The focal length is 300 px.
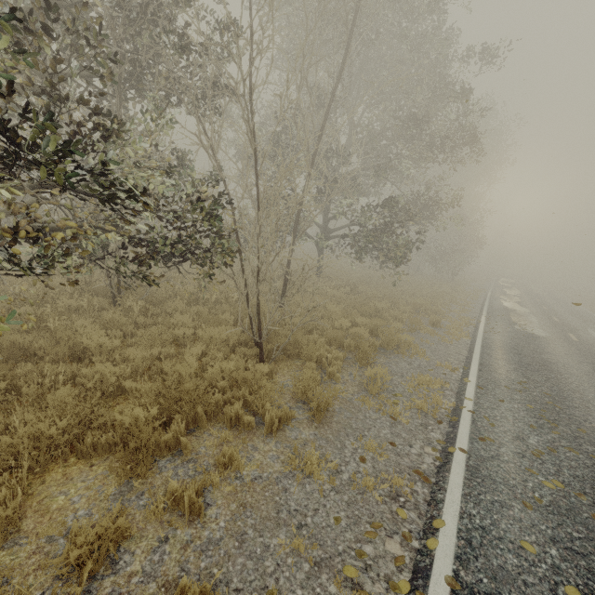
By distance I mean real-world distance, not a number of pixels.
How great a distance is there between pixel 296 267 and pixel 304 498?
1853 centimetres

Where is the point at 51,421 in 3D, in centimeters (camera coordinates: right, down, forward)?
(-321, 162, 389)

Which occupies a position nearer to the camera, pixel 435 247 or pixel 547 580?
pixel 547 580

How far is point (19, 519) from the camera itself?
3027mm

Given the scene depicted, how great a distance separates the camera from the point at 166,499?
331 centimetres

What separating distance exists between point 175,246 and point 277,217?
2.39 m

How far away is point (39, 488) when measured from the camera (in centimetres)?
344

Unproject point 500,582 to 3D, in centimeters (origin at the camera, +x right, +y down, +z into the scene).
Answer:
(200, 281, 294)

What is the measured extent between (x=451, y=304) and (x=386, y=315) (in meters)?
8.73

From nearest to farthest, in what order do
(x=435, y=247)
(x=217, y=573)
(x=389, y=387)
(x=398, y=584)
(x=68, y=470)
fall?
(x=217, y=573) → (x=398, y=584) → (x=68, y=470) → (x=389, y=387) → (x=435, y=247)

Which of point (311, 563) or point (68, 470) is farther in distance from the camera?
point (68, 470)

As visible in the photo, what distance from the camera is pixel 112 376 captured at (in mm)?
5020

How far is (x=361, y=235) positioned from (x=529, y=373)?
28.8ft

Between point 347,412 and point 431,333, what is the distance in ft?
23.2

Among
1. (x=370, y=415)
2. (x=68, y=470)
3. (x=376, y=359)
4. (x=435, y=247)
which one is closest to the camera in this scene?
(x=68, y=470)

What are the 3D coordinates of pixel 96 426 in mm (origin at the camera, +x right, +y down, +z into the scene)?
(-2852, 1824, 4215)

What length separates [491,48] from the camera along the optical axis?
41.0 ft

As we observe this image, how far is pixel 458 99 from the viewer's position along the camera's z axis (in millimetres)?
12945

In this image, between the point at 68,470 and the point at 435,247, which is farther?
the point at 435,247

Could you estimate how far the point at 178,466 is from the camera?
3.87 meters

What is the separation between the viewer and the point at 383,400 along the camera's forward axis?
6227 mm

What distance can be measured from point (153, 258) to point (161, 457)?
13.6ft

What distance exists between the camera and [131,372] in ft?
19.2
